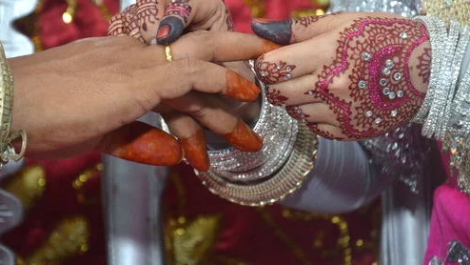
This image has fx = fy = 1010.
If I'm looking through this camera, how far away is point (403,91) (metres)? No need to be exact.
0.51
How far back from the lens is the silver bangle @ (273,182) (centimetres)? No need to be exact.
61
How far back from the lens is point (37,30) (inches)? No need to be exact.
25
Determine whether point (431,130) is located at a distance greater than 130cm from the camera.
no
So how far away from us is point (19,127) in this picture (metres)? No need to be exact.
0.49
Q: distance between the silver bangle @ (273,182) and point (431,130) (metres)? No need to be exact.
0.12
